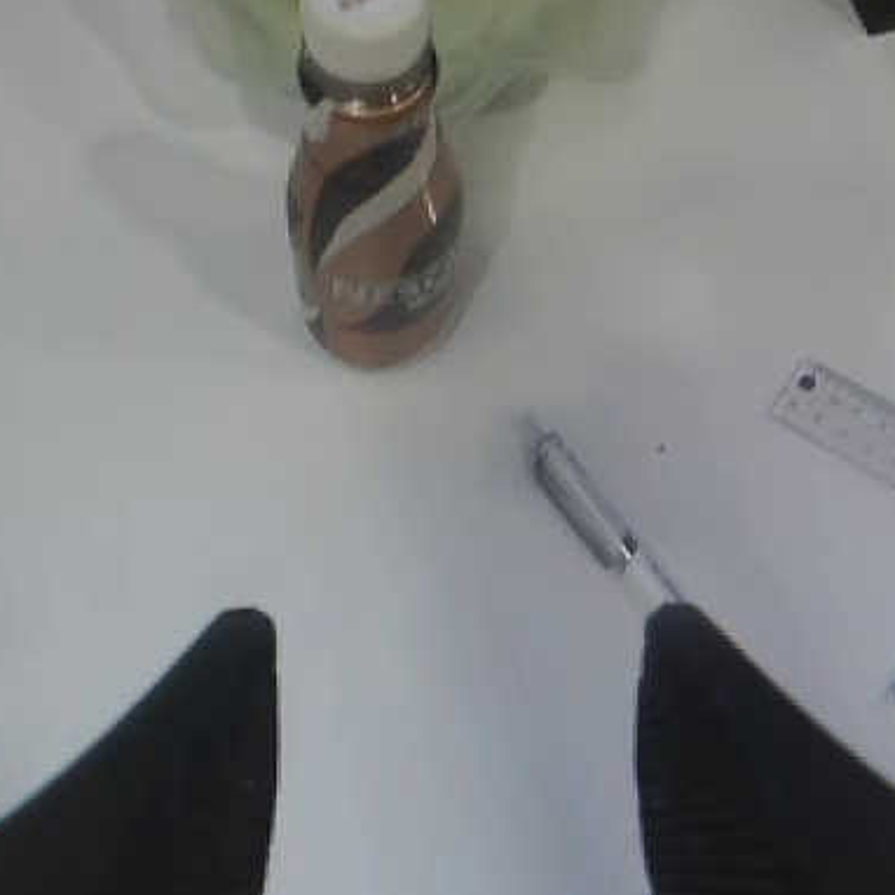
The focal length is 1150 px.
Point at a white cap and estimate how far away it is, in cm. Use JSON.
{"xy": [366, 12], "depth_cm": 27.8}
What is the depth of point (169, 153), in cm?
45.7
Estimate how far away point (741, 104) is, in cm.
47.5
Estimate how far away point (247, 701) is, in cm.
10.0
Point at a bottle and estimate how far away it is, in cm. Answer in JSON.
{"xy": [376, 188], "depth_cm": 32.6}
